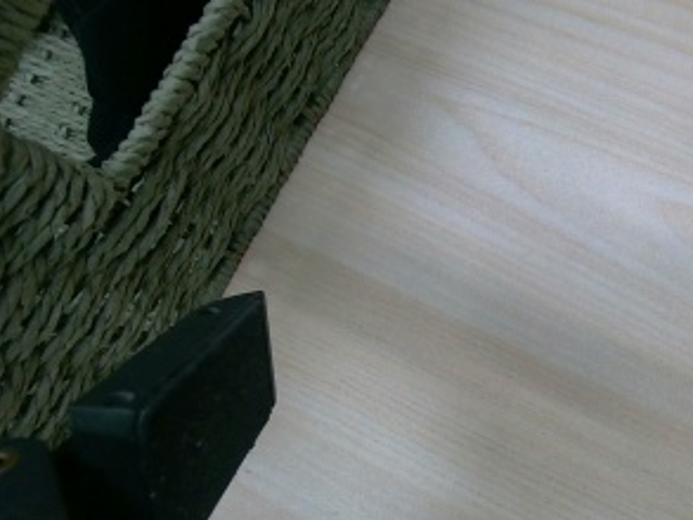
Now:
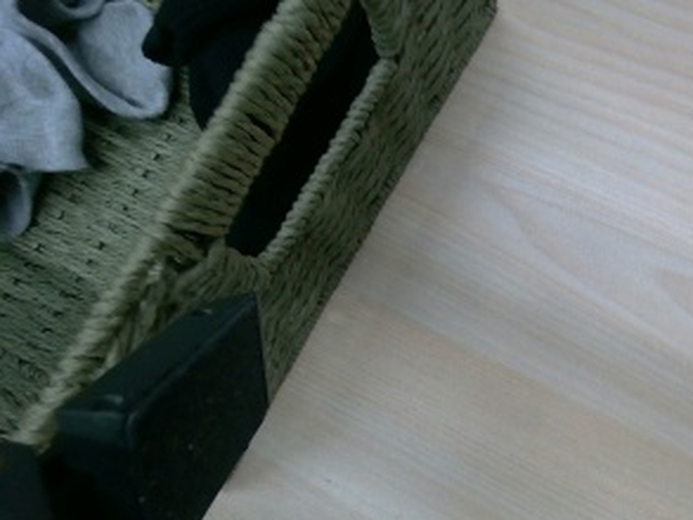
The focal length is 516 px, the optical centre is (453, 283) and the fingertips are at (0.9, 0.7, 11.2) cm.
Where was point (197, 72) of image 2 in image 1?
out of view
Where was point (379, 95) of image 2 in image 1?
out of view
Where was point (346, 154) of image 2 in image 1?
[227, 28]
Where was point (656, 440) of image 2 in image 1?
[657, 411]
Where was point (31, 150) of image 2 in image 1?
out of view
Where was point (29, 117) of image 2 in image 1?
out of view
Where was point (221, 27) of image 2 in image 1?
out of view
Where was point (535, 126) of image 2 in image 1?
[501, 28]
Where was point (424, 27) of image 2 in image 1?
out of view
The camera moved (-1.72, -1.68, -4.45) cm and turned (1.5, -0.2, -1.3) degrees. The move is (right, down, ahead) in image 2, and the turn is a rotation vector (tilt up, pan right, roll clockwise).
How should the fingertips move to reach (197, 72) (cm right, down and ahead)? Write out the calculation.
In image 1: out of view, so can't triangulate
Depth ≈ 18.7 cm
Right of the camera = (x − centre x) × depth ÷ focal length = (197 − 453) × 18.7 ÷ 516 = -9.3 cm
Down from the camera = (y − centre y) × depth ÷ focal length = (72 − 283) × 18.7 ÷ 516 = -7.6 cm
From the fingertips = (right, down, depth) − fingertips = (-9.3, -7.6, 18.7) − (0.9, 0.7, 11.2) = (-10.2, -8.3, 7.5) cm
Is that point where the fingertips would close? no
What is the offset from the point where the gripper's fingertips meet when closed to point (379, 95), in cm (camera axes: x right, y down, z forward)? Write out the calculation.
In image 1: out of view, so can't triangulate
Depth ≈ 17.4 cm
Right of the camera = (x − centre x) × depth ÷ focal length = (379 − 453) × 17.4 ÷ 516 = -2.5 cm
Down from the camera = (y − centre y) × depth ÷ focal length = (95 − 283) × 17.4 ÷ 516 = -6.3 cm
From the fingertips = (right, down, depth) − fingertips = (-2.5, -6.3, 17.4) − (0.9, 0.7, 11.2) = (-3.4, -7.0, 6.2) cm
Is that point where the fingertips would close? no
